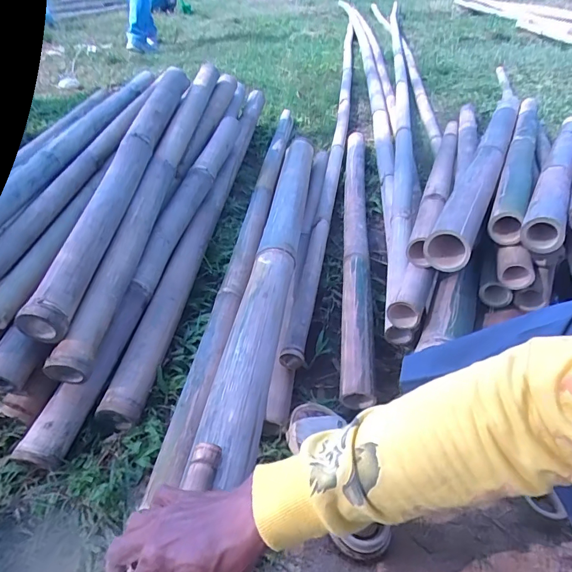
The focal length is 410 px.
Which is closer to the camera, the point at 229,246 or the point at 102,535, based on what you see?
the point at 102,535

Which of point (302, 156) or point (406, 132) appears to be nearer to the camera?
point (302, 156)

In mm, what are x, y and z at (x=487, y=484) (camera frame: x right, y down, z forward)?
(135, 133, 277)

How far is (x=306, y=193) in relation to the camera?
113.6cm

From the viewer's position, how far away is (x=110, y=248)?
829 millimetres

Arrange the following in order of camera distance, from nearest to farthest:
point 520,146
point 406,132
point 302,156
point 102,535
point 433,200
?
point 102,535
point 433,200
point 520,146
point 302,156
point 406,132

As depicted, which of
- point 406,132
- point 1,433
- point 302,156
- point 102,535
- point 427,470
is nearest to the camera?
point 427,470

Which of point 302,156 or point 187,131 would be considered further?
point 302,156

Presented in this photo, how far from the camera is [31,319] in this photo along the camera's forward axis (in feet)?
2.250

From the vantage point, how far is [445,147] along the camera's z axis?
4.141 ft

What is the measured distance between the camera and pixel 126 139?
1.022 m

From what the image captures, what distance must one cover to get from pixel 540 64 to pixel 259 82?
1378mm

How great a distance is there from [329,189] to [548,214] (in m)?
0.738

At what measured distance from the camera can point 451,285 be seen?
728 millimetres

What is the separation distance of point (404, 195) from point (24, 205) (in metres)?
0.876

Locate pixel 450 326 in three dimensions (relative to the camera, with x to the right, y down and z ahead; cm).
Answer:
(25.8, 6.4, 65.0)

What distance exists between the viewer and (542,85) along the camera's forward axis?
5.860 ft

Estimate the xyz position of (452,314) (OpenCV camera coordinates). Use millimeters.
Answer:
(269, 46, 672)

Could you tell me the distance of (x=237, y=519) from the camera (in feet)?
1.052

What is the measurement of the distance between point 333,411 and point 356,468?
49.8 centimetres

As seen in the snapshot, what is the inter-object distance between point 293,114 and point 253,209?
3.489 feet

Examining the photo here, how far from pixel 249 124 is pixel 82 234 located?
91.6cm

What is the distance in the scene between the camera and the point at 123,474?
680mm
